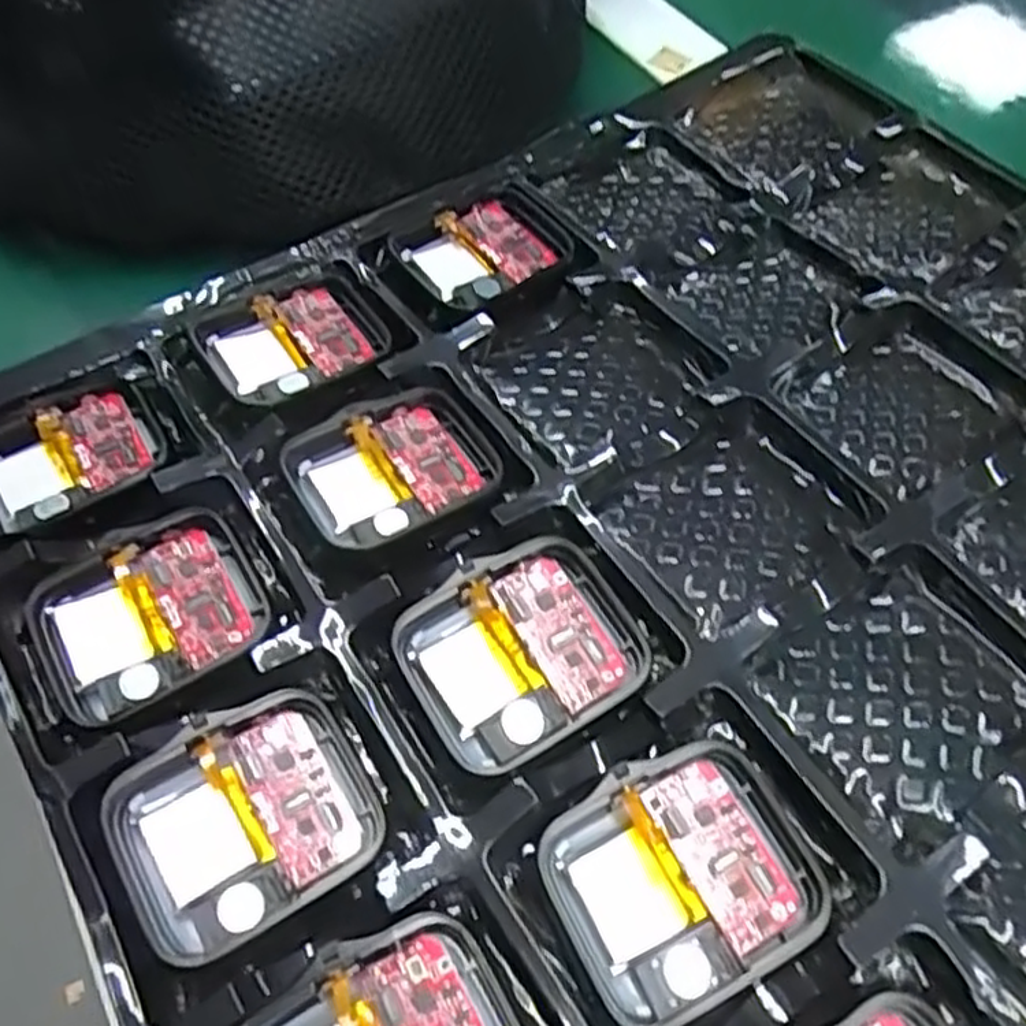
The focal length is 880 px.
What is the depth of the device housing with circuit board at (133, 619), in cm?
17.8
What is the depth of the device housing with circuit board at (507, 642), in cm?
16.9
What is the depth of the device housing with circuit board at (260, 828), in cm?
15.6
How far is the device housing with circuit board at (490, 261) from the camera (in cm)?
23.6
